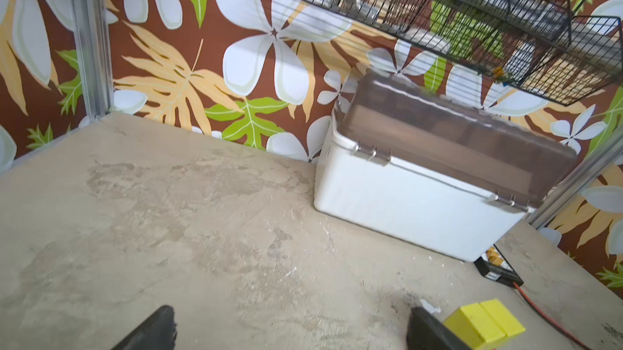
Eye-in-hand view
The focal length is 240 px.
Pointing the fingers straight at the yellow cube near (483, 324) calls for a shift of 6.8 inches to the right and 4.2 inches down.
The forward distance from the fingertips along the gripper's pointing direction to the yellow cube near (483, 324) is 2.9 inches.
